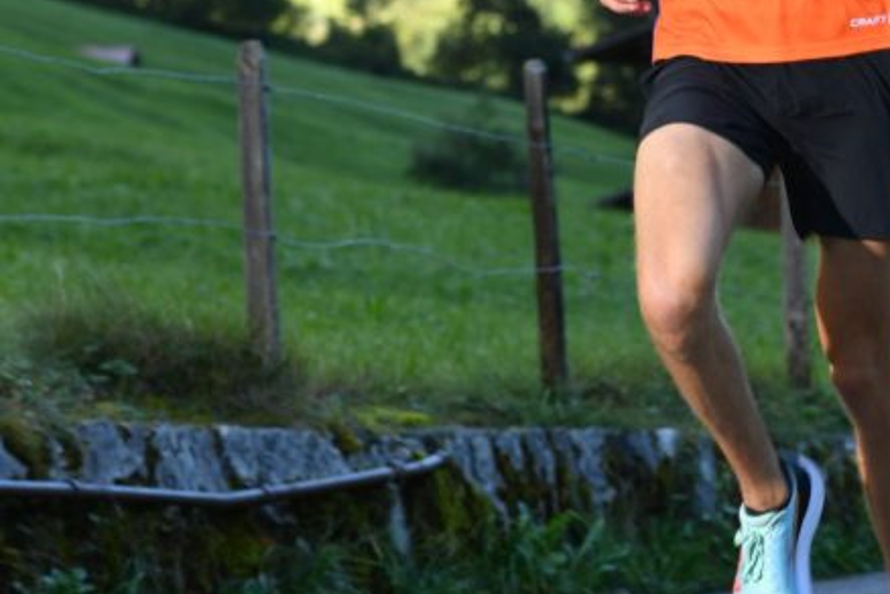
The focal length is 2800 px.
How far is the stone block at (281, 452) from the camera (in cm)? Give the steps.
Edges: (222, 455), (344, 455)
Physical span ~ 35.0 cm
Span in the image = 344 - 222 = 122 px
Distance from the camera = focal length * physical span / span in the image = 2800 * 35.0 / 122 = 803.3 cm
